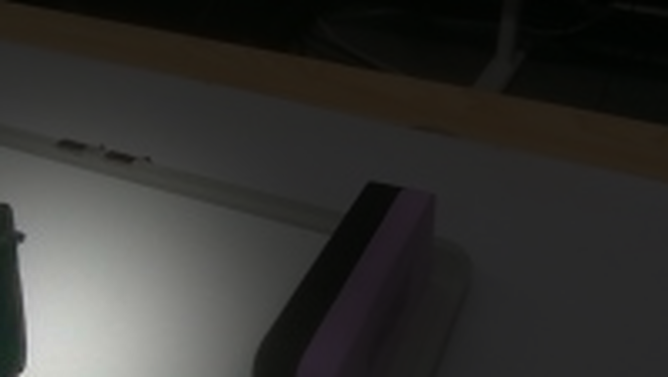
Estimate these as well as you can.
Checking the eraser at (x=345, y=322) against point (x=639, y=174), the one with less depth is the eraser at (x=345, y=322).
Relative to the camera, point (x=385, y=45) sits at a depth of 2.031 metres.
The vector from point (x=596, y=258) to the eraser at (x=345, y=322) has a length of 0.165 metres.
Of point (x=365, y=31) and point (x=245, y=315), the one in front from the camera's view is point (x=245, y=315).
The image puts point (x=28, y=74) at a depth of 0.507 metres.
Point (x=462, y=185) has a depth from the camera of 0.399 metres.
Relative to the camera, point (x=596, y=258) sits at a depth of 0.352 metres.
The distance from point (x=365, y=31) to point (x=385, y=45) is 0.098 metres.
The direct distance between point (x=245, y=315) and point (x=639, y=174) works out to 0.262 metres.
